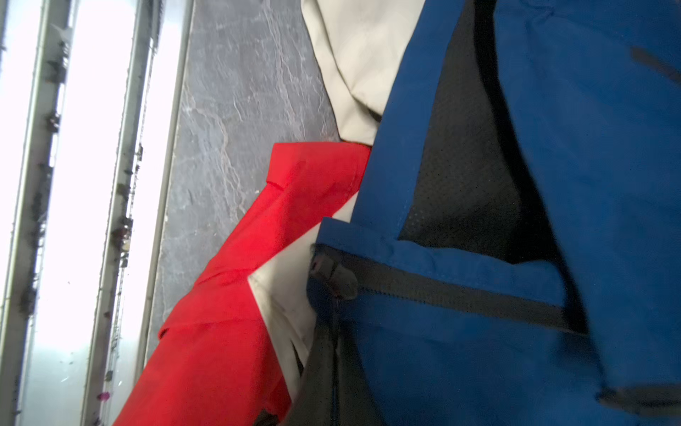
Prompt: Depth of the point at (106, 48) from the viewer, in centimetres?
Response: 10.6

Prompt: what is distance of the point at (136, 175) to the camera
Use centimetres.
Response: 11.3

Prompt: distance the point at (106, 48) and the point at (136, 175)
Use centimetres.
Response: 5.3

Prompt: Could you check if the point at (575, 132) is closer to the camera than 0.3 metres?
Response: Yep.

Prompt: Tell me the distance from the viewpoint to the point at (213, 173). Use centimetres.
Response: 12.4

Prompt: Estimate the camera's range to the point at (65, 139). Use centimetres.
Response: 10.2

